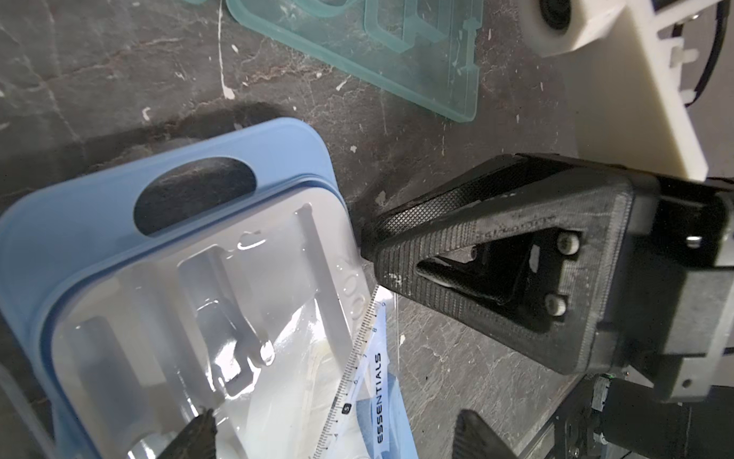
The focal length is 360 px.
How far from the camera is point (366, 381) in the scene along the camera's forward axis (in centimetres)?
13.9

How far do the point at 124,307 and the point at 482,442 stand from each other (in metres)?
0.09

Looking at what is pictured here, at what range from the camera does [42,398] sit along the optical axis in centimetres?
8.7

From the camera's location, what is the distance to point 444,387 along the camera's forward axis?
0.22 m

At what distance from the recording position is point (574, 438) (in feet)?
1.16

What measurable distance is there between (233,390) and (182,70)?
0.10 meters

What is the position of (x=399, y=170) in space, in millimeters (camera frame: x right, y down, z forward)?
(15, -28, 185)

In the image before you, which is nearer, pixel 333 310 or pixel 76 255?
pixel 76 255

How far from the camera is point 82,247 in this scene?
78 mm

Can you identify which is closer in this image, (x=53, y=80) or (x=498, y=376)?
(x=53, y=80)

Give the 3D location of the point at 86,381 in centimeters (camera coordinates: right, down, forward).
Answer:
(-6.7, 3.4, 7.8)

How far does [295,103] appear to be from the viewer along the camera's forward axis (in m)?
0.14

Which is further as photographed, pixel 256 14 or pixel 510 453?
pixel 256 14

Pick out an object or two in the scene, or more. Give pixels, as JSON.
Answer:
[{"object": "clear triangle ruler", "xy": [379, 400]}]

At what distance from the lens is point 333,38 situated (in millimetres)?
151

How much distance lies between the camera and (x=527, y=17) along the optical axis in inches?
5.54

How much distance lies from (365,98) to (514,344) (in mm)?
114

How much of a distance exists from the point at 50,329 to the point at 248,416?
2.40 inches
